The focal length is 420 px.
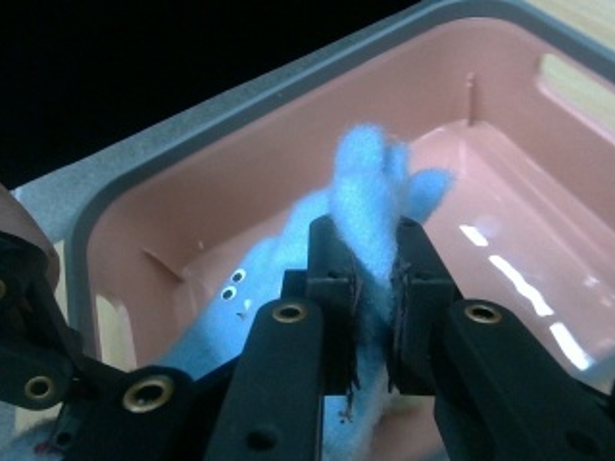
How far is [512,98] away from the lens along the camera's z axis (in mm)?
246

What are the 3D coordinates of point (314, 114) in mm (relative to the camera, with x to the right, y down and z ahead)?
(4, -69, 247)

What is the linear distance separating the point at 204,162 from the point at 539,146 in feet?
0.65

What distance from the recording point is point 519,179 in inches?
10.02

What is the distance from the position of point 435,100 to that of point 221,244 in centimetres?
17.4

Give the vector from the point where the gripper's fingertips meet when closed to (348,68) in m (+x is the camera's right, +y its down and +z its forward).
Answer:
(0.011, -0.099, 0.124)

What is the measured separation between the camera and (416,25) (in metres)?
0.23

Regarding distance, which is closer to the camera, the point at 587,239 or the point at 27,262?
the point at 27,262

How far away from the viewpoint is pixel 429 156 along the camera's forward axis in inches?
11.13

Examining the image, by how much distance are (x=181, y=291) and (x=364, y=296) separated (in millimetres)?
217

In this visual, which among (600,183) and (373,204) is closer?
(373,204)

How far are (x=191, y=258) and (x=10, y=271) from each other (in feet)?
0.69

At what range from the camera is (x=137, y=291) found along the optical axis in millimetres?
244

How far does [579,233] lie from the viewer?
0.23m

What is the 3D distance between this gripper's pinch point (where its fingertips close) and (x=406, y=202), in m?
0.02

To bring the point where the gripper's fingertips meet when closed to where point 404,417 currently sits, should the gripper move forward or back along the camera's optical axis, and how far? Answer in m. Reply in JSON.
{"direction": "forward", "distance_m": 0.093}

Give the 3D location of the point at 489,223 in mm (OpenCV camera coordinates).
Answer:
(109, -4, 246)

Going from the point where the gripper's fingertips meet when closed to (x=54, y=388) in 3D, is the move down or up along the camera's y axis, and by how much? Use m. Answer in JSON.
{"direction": "down", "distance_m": 0.027}

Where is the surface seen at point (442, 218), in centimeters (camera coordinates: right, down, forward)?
(8.4, -0.8, 25.7)

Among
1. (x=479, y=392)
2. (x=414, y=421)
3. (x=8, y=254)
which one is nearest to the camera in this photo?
(x=479, y=392)

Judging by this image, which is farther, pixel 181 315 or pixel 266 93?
pixel 181 315

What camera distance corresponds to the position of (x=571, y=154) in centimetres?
22.3

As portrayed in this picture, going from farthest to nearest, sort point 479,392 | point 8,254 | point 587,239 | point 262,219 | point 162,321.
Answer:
point 262,219, point 162,321, point 587,239, point 8,254, point 479,392

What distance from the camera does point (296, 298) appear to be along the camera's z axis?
0.248 feet

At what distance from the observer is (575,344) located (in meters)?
0.20

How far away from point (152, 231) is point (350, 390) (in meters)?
0.21

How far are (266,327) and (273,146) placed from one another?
197 mm
